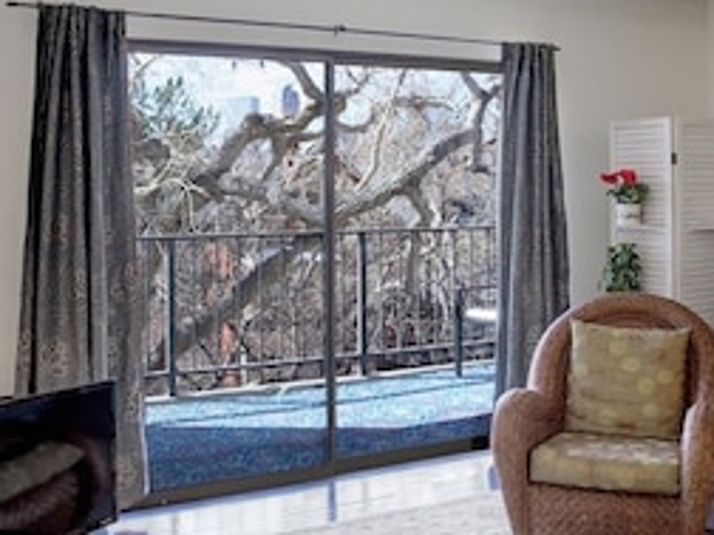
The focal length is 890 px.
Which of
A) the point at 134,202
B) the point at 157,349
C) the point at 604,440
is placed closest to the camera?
the point at 604,440

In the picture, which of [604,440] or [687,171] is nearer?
[604,440]

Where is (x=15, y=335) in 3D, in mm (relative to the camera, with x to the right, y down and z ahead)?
(-1424, 265, 4004)

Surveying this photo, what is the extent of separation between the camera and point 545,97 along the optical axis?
466 cm

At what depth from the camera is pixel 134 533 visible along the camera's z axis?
12.9ft

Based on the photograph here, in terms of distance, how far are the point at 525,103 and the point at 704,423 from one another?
82.1 inches

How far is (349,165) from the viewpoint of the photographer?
4840 millimetres

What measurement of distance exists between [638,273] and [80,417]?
3017 mm

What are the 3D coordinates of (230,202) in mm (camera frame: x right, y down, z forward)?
(-645, -357, 4760)

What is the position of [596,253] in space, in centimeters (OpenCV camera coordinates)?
(139, -9, 506)

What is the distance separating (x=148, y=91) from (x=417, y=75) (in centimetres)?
144

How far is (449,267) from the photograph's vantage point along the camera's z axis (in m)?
5.41

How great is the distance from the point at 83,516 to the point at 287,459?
223 centimetres

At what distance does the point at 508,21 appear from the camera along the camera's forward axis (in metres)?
4.69

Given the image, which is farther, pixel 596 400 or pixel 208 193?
pixel 208 193

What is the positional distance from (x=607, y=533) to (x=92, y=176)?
8.19ft

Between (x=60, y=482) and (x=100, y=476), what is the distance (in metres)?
0.12

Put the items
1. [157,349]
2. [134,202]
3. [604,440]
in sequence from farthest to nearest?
[157,349], [134,202], [604,440]

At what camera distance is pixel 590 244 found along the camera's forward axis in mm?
5029

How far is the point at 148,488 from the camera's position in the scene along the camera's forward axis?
4.23 metres

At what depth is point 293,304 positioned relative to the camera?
16.7 feet

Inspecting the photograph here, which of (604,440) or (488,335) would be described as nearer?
(604,440)

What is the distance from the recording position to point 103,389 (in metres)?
2.71
